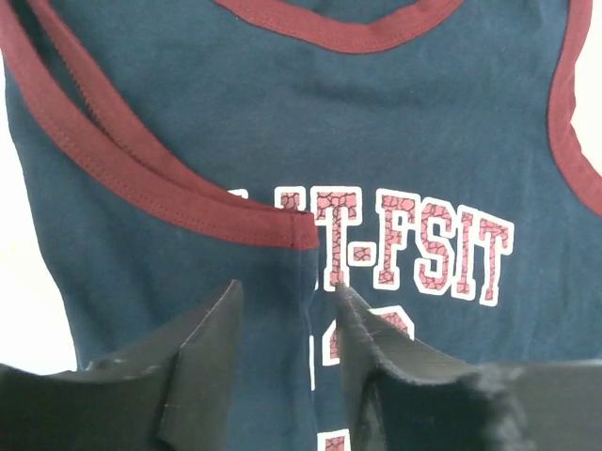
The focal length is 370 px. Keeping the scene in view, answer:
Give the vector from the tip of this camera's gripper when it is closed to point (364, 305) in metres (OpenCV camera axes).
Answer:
(0.026, 0.000, -0.034)

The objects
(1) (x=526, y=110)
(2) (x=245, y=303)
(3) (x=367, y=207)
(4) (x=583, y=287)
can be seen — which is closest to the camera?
(2) (x=245, y=303)

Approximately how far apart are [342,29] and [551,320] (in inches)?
9.28

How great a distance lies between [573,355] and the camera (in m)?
0.263

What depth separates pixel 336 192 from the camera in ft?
0.648

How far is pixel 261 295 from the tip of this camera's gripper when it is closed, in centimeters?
4.4

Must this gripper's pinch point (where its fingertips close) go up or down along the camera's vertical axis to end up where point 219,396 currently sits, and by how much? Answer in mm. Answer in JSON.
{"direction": "down", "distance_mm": 27}

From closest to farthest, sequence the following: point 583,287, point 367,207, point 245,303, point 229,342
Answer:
point 229,342
point 245,303
point 367,207
point 583,287

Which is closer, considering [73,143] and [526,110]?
[73,143]

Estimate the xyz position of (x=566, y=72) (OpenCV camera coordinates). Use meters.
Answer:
(0.163, -0.098, 0.227)

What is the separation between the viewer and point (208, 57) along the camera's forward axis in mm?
175

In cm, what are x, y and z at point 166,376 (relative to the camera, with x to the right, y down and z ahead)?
(-2.7, 2.8, 6.9)

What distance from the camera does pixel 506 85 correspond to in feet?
0.721

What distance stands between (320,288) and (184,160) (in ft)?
0.319

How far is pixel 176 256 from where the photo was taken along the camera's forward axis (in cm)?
17.6

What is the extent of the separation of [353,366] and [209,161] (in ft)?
0.405

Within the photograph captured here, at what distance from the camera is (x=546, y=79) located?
0.743ft

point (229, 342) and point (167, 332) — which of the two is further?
point (229, 342)

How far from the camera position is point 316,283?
0.653 feet

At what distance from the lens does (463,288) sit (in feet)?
0.750

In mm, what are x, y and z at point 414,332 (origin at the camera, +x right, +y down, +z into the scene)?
(65, 63, 222)

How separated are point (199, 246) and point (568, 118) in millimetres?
241

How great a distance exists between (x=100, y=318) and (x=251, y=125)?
116 millimetres

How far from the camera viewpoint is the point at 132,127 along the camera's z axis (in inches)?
6.35

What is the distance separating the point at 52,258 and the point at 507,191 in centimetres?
24.9

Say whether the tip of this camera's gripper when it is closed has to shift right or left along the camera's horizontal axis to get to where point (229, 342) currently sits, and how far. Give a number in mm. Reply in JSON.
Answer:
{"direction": "left", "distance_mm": 19}

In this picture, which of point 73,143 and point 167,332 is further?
point 73,143
